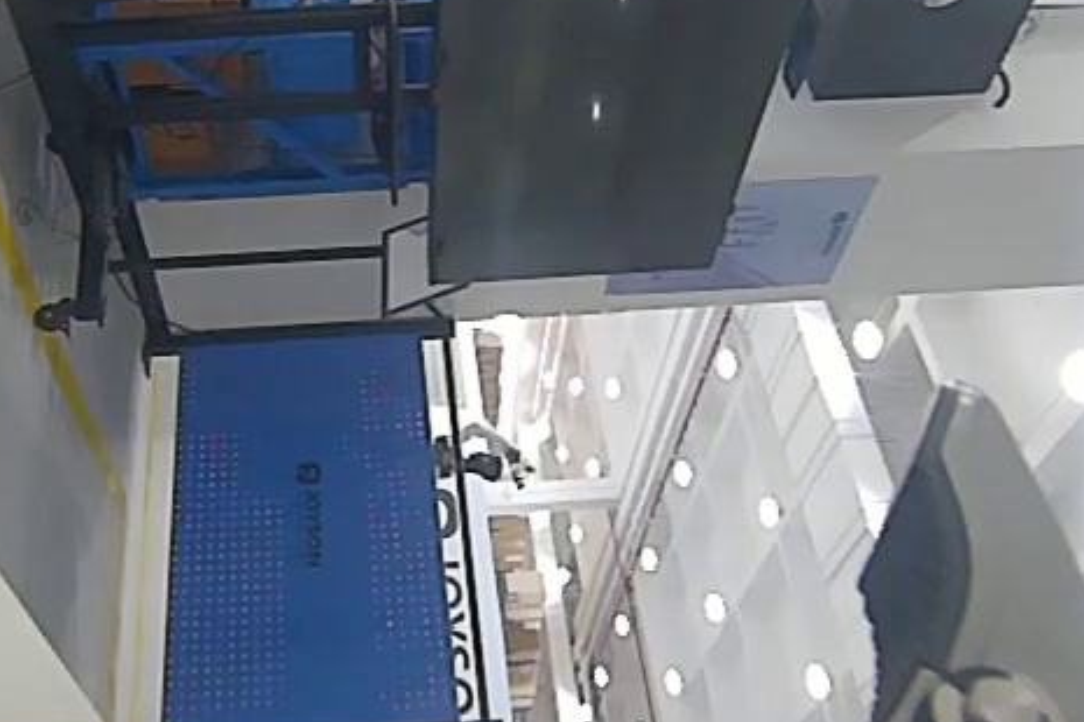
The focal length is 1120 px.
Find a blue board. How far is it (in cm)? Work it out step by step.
Pixel: (311, 623)
Endpoints: (170, 553), (437, 529)
Apparent size = sqrt((437 - 170)^2 + (553 - 529)^2) = 268 px
Actual size ≈ 86.2 cm
Distance = focal length * actual size / apparent size = 1120 * 86.2 / 268 = 360.2 cm
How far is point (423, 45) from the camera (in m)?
2.687
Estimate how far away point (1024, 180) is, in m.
3.520
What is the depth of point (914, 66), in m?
3.394
